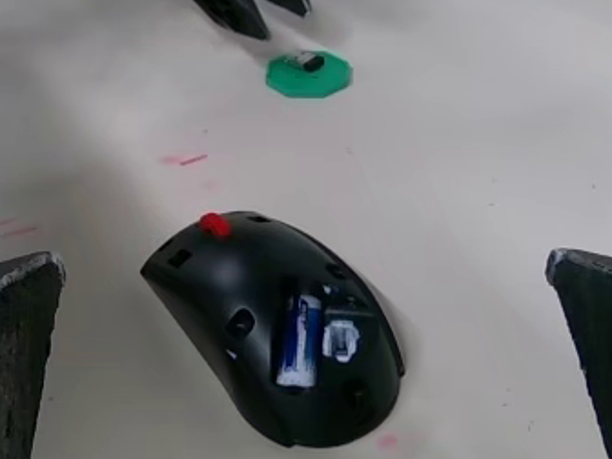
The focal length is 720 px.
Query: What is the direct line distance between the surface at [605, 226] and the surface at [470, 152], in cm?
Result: Approximately 7.0 centimetres.
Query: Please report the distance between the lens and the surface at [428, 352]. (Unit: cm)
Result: Roughly 25.6 centimetres.
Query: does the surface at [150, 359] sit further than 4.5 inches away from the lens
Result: yes
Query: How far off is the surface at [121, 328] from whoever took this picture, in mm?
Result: About 264 millimetres from the camera.
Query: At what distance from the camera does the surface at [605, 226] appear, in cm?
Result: 30.2 centimetres from the camera.
